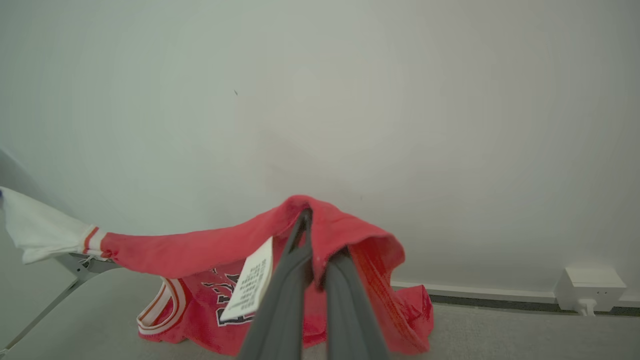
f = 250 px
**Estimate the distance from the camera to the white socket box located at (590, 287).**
It's 41.6 cm away.

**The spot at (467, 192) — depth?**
Roughly 39.2 cm from the viewpoint.

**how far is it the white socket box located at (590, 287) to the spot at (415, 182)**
It comes to 37.8 cm.

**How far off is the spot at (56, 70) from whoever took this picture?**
Roughly 53.9 cm.

